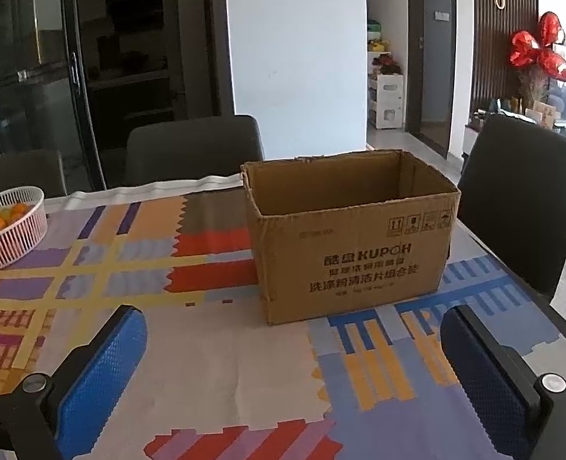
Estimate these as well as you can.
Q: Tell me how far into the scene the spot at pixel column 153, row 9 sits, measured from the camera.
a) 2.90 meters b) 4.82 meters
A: a)
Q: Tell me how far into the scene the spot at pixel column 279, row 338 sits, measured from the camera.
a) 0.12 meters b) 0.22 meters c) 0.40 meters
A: c)
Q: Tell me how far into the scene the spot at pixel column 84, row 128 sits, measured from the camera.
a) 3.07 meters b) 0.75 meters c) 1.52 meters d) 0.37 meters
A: c)
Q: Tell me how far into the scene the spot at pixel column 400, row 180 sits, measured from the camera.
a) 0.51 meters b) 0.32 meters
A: a)
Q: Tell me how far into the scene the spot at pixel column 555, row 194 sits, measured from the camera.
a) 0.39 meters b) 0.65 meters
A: b)
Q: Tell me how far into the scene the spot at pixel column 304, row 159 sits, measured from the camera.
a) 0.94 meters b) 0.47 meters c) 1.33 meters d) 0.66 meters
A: b)
